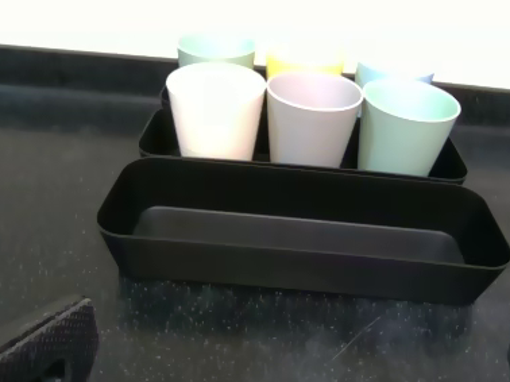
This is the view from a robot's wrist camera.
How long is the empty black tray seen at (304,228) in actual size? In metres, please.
0.285 m.
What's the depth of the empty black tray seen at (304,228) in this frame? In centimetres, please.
36.7 cm.
